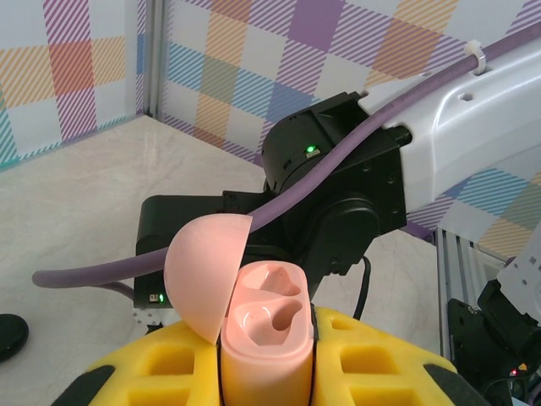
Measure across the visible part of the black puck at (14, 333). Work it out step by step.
Actual size ≈ 3.8 cm
Opposite edges: (14, 315), (14, 354)
Apparent size = 354 - 315 = 39 px
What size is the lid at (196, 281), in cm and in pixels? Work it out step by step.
Actual size ≈ 2.7 cm
Opposite edges: (185, 321), (216, 214)
Apparent size = √((216 - 185)² + (321 - 214)²) = 111 px
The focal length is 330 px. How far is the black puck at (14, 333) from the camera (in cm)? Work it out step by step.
Distance = focal length · actual size / apparent size = 330 · 3.8 / 39 = 32.2 cm
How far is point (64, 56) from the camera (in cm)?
57.6
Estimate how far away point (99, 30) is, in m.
0.620
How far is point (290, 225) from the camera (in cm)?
16.6
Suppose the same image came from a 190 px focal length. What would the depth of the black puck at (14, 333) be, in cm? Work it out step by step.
Distance = focal length · actual size / apparent size = 190 · 3.8 / 39 = 18.5 cm
